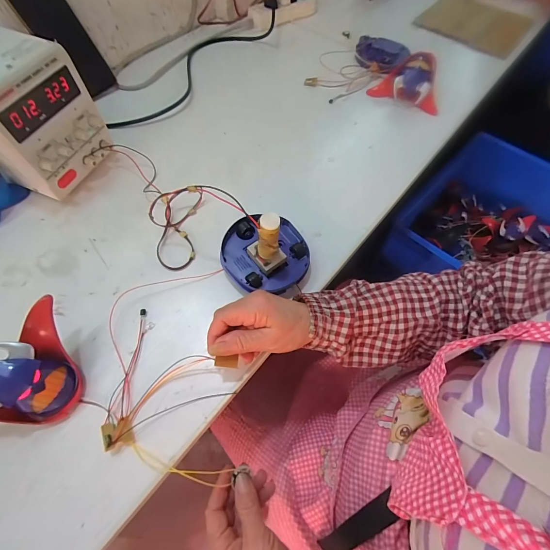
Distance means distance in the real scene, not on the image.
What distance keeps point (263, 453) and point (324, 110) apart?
0.59 m

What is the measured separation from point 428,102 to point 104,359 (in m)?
0.67

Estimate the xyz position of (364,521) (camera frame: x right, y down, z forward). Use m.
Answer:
(0.095, 0.261, 0.316)

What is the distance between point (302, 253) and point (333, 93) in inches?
14.82

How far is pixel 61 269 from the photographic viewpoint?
0.39 m

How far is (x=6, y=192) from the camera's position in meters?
0.42

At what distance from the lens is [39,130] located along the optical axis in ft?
1.19

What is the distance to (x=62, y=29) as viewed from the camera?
1.520 ft

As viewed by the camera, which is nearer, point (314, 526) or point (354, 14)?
point (314, 526)

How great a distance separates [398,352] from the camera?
0.34 m

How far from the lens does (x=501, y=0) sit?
2.426 ft

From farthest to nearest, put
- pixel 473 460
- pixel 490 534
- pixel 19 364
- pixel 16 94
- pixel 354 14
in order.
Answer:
pixel 354 14 > pixel 16 94 > pixel 19 364 > pixel 473 460 > pixel 490 534

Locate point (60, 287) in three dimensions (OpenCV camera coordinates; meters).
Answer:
(-0.267, 0.016, 0.372)

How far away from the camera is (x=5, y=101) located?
1.053 feet

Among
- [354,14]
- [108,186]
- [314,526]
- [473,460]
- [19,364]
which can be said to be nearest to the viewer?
[473,460]

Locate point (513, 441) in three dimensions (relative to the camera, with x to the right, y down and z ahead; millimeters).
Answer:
(160, 111, 199)

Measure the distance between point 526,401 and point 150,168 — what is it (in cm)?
51.9

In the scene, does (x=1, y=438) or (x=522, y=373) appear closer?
(x=522, y=373)

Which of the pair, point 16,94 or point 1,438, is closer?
point 1,438

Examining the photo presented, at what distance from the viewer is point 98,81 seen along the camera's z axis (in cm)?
53.4

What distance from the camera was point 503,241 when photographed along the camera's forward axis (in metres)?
0.73

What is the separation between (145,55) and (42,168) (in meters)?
0.39

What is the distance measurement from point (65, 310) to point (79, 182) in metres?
0.20
